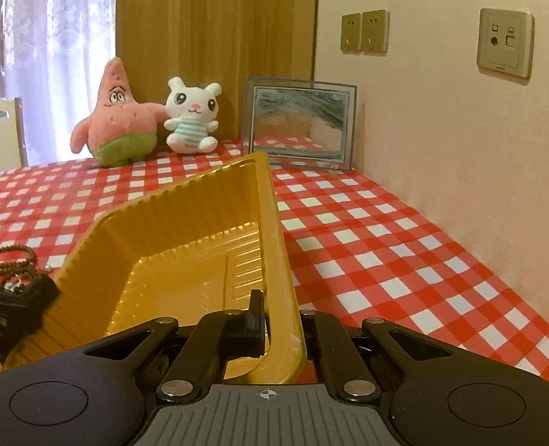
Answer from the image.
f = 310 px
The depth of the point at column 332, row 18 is 62.8 cm.
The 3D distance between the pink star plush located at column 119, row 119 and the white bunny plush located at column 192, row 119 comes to 16.1 cm.
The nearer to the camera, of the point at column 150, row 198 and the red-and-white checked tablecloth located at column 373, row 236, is the point at column 150, row 198.
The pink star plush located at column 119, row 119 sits 56.4 cm from the camera.
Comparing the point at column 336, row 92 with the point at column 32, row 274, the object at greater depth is the point at column 336, row 92.
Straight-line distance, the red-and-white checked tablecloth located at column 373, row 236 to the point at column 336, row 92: 31.2 cm.
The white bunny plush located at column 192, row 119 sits 64.0 cm from the camera.
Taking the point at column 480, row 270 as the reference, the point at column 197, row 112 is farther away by 30.2 cm.
